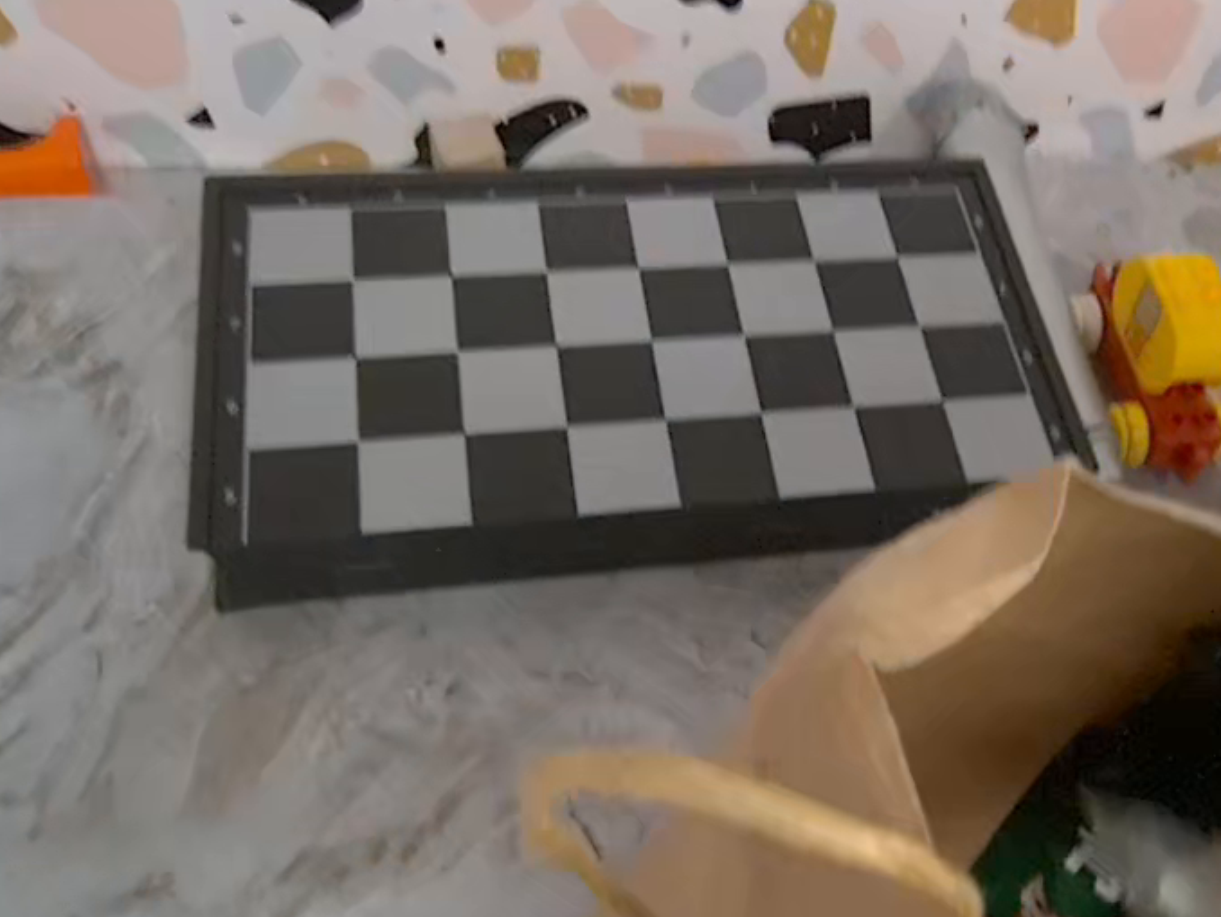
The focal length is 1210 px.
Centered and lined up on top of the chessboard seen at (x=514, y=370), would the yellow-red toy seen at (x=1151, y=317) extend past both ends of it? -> no
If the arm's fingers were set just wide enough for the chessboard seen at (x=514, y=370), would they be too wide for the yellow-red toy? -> yes
